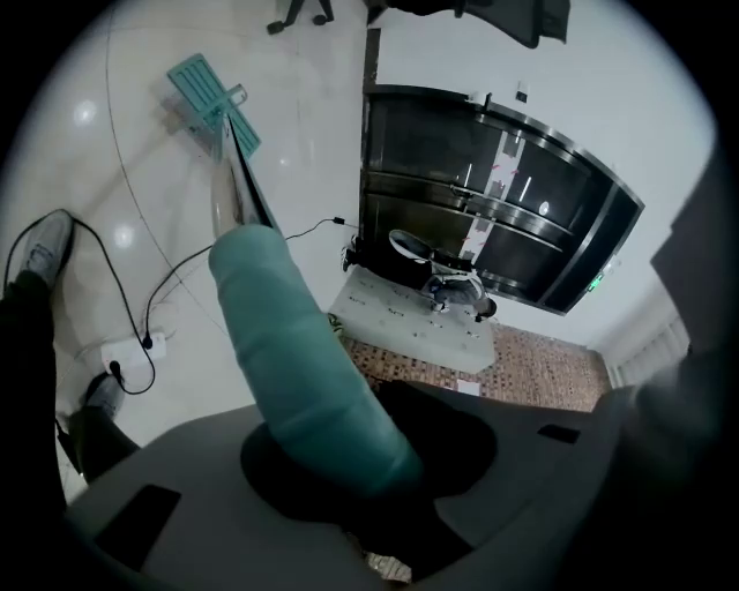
Compute the norm of the vector from point (425, 143) to point (515, 313). Report lengths in metres. Just the number. Answer: 2.50
Compute the norm of the vector from point (508, 268) to point (407, 354). Report lengths in metres. Just the number. Answer: 1.73
Compute the norm of the vector from point (510, 216) to point (335, 247). Report lengths in metres. Just the number. Answer: 1.86
Estimate the distance between the camera and point (515, 313). Report lengths in metres. Just the number. Answer: 2.14
